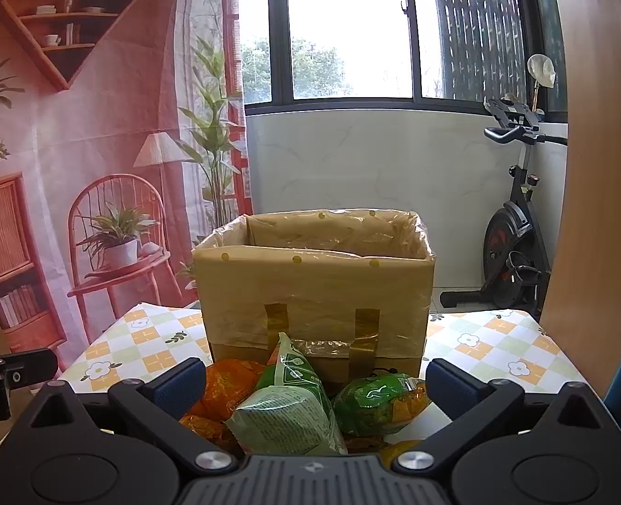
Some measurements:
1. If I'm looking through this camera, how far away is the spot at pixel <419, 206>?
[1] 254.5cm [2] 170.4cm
[2]
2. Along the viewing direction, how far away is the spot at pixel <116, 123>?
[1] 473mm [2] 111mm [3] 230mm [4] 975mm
[4]
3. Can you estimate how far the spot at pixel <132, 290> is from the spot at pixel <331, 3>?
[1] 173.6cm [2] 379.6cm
[1]
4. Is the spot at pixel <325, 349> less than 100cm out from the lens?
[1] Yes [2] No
[1]
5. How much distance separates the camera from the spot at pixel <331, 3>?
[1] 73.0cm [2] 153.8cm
[2]
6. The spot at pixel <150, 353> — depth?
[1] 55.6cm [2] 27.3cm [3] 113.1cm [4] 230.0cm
[1]
